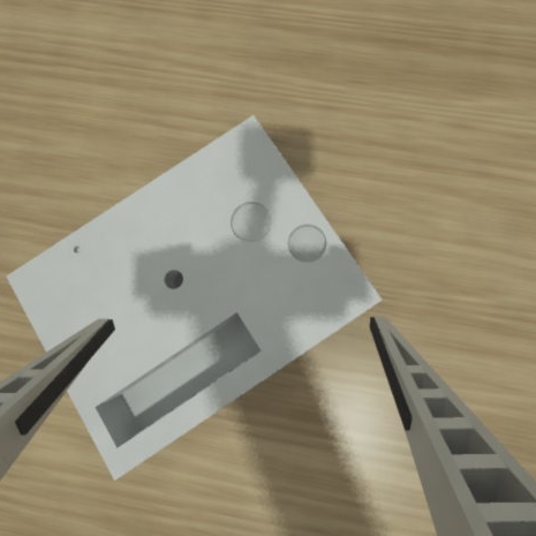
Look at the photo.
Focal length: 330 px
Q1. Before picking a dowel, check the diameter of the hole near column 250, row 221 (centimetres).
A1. 3

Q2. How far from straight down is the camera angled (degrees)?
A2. 10

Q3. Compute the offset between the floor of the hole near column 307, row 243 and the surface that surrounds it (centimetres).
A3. 1

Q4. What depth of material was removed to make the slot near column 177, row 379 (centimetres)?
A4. 3

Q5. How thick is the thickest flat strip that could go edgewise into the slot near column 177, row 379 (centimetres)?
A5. 3

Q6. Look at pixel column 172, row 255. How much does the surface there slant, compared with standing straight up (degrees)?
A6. 90

